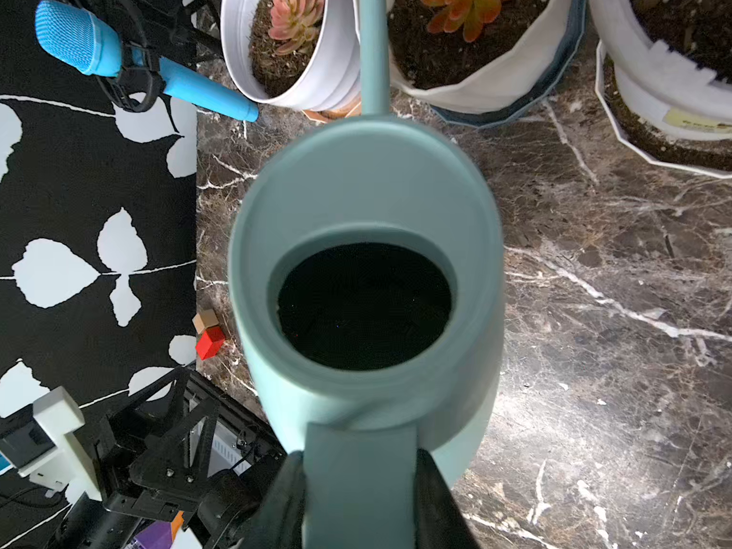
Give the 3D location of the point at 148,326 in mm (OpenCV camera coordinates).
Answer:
(-423, 95, 606)

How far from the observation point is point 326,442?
7.5 centimetres

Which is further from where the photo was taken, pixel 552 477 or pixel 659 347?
pixel 552 477

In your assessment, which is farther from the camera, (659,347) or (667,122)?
(659,347)

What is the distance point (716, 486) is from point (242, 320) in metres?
0.38

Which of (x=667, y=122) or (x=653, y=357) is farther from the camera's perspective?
(x=653, y=357)

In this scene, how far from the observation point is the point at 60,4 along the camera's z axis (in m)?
0.27

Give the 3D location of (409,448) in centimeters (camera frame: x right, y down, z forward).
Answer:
(1.0, 3.8, 7.6)

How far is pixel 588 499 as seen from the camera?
0.995ft

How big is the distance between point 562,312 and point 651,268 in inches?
2.71

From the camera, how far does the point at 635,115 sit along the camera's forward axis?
250 mm

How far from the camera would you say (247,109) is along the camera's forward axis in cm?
44.6

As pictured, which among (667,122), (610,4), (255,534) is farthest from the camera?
(667,122)

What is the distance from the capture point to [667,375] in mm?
263

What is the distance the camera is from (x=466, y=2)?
0.21 m

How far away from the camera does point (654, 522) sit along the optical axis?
0.28 m

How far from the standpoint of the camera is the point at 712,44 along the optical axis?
164 millimetres

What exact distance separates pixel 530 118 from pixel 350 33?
17.2 cm

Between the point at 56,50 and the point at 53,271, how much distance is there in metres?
0.34

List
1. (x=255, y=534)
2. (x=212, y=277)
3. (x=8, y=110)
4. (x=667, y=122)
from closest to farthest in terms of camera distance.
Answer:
(x=255, y=534) < (x=667, y=122) < (x=8, y=110) < (x=212, y=277)

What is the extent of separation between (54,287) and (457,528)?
652 millimetres

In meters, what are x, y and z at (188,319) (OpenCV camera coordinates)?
(-0.380, 0.089, 0.669)

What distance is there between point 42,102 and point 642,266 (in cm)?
71.4
